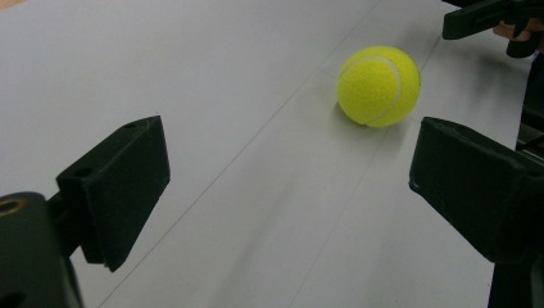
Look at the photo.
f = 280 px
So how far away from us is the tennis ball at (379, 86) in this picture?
207 mm
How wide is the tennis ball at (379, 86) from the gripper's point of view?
62 mm
